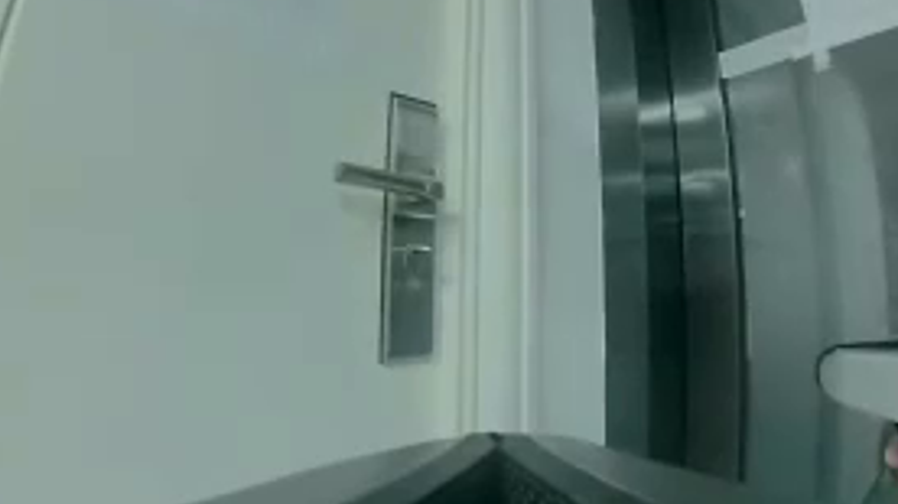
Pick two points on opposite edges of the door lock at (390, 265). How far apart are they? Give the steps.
Physical size ≈ 31.4 cm
Edges: (390, 102), (390, 362)
Apparent size = 362 − 102 = 260 px
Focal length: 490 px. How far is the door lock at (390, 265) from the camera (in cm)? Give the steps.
Distance = focal length × physical size / apparent size = 490 × 31.4 / 260 = 59.2 cm
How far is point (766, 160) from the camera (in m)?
0.711
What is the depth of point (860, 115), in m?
0.613
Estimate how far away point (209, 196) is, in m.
0.443
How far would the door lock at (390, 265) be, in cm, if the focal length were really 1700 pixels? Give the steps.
Distance = focal length × physical size / apparent size = 1700 × 31.4 / 260 = 205.3 cm
